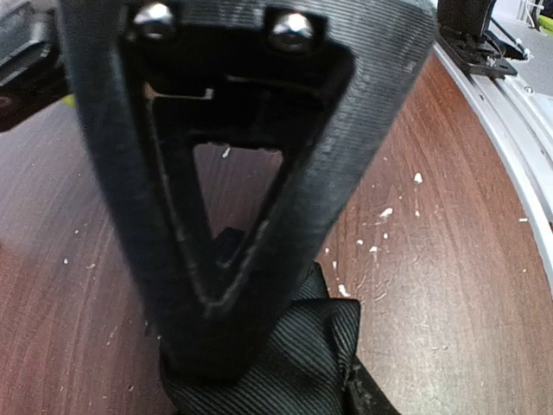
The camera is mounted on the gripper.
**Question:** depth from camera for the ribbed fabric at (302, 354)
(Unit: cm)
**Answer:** The depth at the ribbed fabric at (302, 354) is 6.6 cm.

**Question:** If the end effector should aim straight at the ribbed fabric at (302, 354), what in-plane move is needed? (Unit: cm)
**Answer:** The planar move that aligns the end effector with the ribbed fabric at (302, 354) is 0.4 cm right and 2.8 cm up.

